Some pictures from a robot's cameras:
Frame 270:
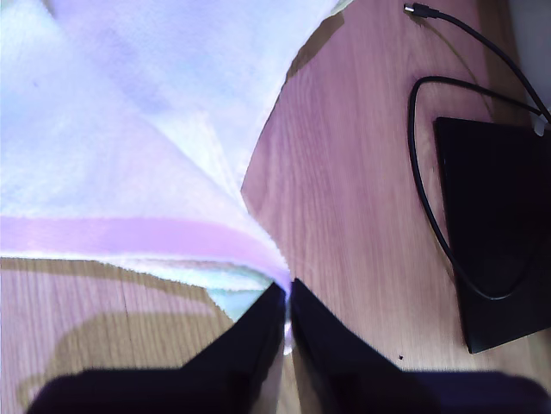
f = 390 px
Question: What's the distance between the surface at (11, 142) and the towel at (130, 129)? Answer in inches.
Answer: 1.7 inches

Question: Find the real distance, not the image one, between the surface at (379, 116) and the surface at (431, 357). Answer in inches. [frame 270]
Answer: It comes to 6.8 inches.

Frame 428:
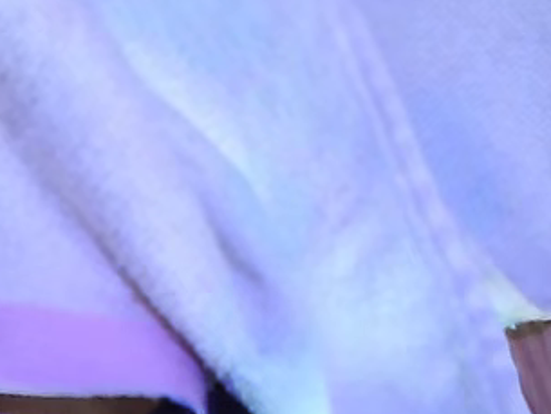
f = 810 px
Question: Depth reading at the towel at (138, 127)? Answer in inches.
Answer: The depth is 5.4 inches.

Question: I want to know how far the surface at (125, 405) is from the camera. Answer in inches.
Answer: 5.5 inches or so.

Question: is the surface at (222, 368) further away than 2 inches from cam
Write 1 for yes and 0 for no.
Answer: 1

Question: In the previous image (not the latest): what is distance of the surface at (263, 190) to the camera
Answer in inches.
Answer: It's about 8.7 inches away.

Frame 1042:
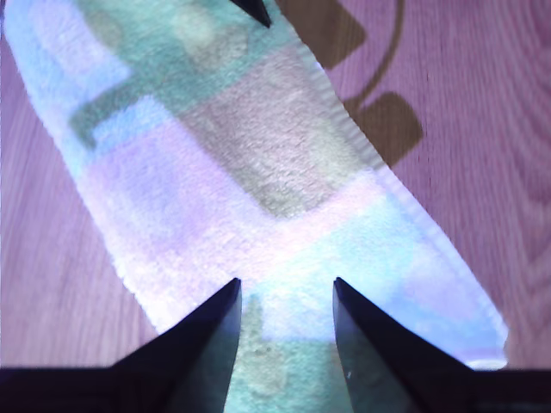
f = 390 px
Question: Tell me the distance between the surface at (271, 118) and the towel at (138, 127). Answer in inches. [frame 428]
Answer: Looks like 1.2 inches.

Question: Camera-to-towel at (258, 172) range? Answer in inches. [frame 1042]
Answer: Approximately 6.7 inches.

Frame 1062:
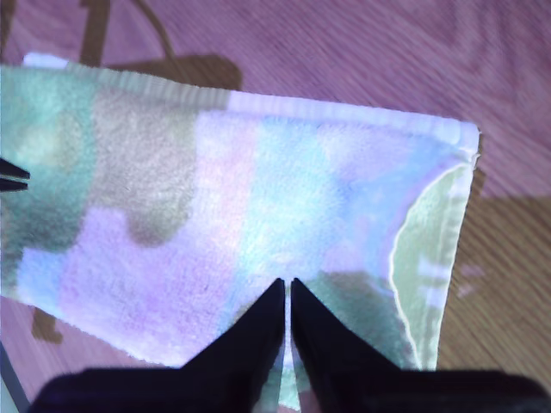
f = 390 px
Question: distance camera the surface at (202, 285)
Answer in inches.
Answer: It's roughly 6.6 inches from the lens.

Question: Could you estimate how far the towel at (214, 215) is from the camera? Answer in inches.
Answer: Approximately 6.7 inches.

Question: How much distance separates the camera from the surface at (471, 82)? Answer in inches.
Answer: Roughly 6.2 inches.

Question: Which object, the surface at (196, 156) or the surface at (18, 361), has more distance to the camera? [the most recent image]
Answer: The surface at (18, 361) is further.

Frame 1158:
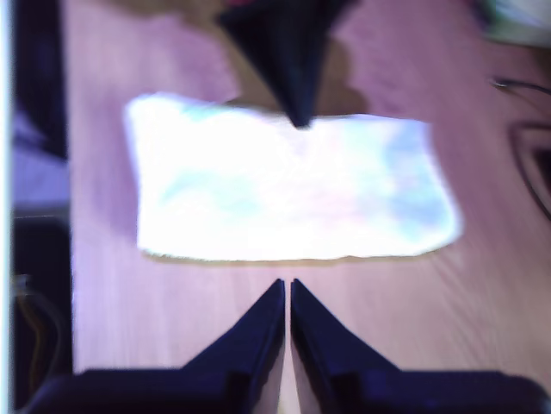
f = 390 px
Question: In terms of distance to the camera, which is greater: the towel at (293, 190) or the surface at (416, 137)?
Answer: The surface at (416, 137) sits farther back.

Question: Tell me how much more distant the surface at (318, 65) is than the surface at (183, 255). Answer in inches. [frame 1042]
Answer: by 1.1 inches

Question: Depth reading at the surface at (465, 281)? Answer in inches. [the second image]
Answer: 6.5 inches, roughly.

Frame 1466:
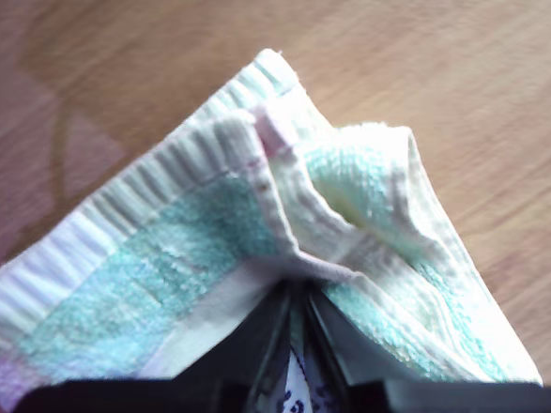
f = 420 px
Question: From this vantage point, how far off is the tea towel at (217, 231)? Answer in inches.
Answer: Approximately 5.0 inches.

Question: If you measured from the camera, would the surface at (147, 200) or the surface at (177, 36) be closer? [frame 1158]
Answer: Looks like the surface at (147, 200).

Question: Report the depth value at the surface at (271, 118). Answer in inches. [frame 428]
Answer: 6.2 inches.

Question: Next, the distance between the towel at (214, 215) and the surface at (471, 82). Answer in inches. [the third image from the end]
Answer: Roughly 4.7 inches.

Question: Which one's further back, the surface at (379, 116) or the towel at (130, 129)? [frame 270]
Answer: The surface at (379, 116) is the more distant one.

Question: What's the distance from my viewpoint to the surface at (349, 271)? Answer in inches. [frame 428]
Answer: Estimated at 6.2 inches.

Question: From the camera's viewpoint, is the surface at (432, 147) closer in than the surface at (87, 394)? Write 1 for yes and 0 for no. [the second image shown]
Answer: 0

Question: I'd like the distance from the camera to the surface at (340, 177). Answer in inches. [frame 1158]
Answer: It's 12.6 inches away.

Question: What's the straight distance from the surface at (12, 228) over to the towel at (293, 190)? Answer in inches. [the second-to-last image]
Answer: Approximately 7.2 inches.

